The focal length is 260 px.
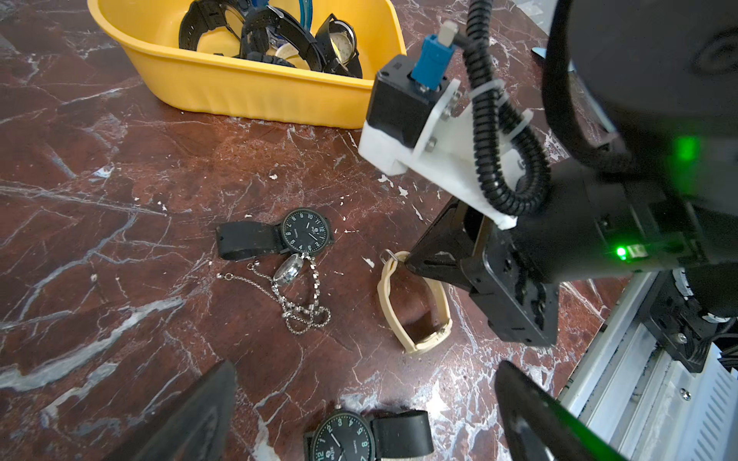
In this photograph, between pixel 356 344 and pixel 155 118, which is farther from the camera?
pixel 155 118

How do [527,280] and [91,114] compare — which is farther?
[91,114]

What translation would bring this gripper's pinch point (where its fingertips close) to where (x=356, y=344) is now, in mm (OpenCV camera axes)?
(-8, 32, 104)

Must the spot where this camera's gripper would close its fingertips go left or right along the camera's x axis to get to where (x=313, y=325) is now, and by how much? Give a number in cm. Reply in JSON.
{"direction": "left", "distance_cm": 4.1}

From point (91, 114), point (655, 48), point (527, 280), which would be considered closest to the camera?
point (655, 48)

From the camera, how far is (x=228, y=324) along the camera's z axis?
7.14 inches

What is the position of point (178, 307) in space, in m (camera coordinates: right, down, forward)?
(-0.130, 0.050, 0.178)

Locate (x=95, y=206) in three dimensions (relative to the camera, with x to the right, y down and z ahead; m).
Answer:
(-0.199, -0.016, 0.189)

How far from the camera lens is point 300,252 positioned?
0.200 metres

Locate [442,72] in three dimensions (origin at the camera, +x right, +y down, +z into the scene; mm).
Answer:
(33, -64, 114)

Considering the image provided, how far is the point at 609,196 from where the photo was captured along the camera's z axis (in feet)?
0.334

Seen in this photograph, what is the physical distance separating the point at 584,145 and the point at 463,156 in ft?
0.155

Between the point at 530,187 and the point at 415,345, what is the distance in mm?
125

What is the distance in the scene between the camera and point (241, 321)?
0.605ft

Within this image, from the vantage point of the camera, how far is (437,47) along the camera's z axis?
0.108m

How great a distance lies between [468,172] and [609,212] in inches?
2.22

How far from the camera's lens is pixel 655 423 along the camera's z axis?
0.769 ft

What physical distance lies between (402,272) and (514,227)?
0.383ft

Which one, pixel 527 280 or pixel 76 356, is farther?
pixel 76 356

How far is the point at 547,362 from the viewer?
234 millimetres

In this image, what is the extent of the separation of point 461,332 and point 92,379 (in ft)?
0.836

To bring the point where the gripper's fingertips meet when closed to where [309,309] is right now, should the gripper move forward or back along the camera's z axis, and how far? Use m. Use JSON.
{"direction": "forward", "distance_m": 0.094}

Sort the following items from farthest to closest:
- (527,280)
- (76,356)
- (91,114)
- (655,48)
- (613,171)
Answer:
(91,114), (76,356), (527,280), (613,171), (655,48)

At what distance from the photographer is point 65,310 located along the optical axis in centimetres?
16.1

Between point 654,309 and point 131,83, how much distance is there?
0.570 metres

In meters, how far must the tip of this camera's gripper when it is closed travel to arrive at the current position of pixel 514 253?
0.091

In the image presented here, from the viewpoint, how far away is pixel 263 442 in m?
0.161
